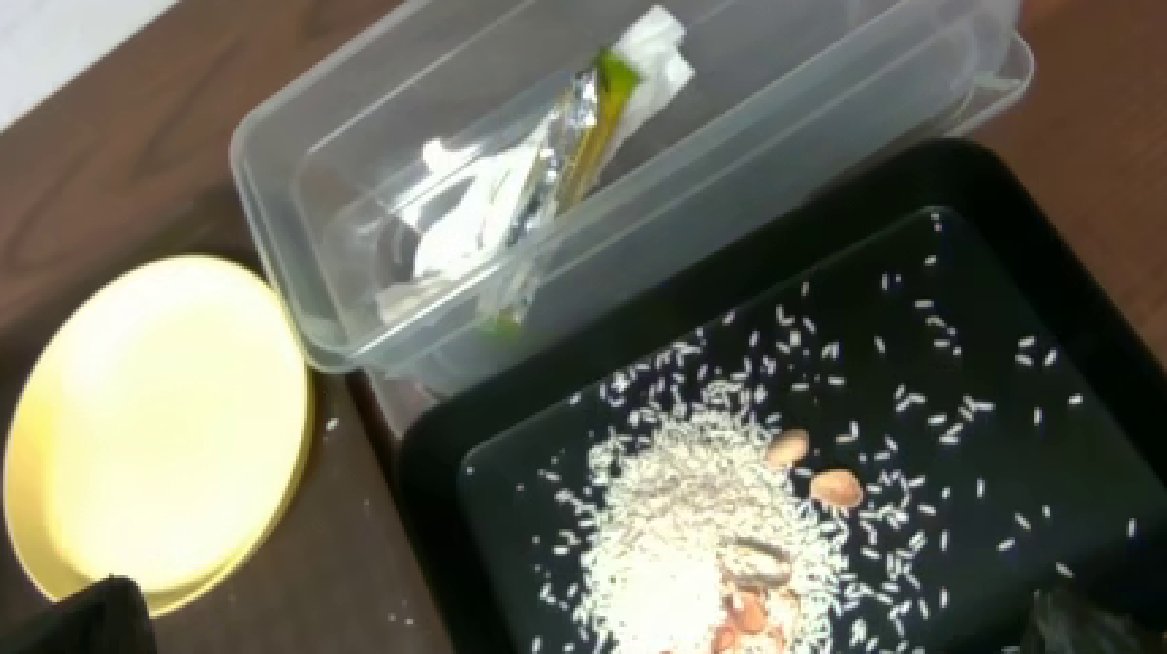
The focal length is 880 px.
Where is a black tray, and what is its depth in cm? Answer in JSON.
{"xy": [1122, 462], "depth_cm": 31.3}
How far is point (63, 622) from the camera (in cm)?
8.1
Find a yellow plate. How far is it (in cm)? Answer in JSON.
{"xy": [164, 408], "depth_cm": 45.8}
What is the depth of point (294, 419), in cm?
42.6
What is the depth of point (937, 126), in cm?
37.1
